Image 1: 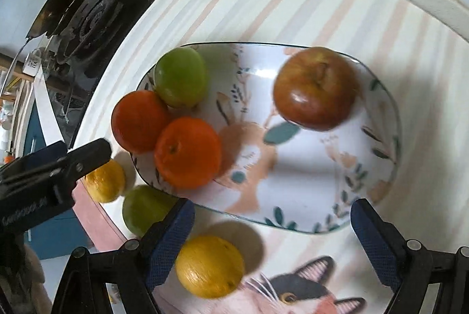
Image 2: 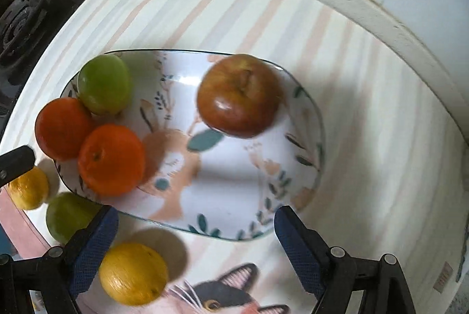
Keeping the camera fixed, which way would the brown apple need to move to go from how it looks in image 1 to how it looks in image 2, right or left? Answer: Left.
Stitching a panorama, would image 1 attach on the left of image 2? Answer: Yes.
